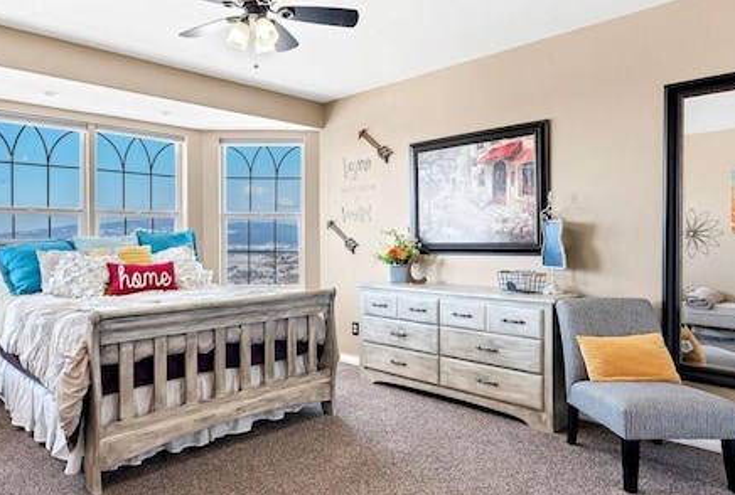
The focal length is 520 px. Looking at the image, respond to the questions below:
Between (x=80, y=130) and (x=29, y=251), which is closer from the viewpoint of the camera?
(x=29, y=251)

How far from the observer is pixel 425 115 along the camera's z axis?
4465mm

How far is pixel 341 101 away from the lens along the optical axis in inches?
201

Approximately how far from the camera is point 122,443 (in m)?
2.41

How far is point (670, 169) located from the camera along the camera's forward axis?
3241mm

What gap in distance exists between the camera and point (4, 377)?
3.32m

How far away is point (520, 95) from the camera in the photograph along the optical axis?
3918 mm

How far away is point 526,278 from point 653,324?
82 cm

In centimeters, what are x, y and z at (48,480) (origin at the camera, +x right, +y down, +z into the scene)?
(-157, 115, 239)

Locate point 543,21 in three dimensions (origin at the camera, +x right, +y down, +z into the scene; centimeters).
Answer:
(110, -144, 345)

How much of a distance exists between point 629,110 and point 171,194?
3.90 meters

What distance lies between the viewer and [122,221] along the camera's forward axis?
15.2 ft

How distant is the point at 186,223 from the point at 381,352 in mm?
2327

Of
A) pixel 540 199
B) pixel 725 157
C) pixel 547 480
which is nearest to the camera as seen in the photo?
pixel 547 480

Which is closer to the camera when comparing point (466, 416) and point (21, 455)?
point (21, 455)

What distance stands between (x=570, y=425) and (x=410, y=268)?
1821 mm

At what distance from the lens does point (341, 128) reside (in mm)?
5107

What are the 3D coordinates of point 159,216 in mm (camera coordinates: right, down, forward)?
(-2026, -302, 4863)

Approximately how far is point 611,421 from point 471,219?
6.33ft

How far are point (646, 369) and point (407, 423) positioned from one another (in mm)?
1384

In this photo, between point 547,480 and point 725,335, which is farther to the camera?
point 725,335

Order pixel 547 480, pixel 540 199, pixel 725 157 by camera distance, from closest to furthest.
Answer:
pixel 547 480 < pixel 725 157 < pixel 540 199

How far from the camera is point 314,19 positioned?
8.40ft
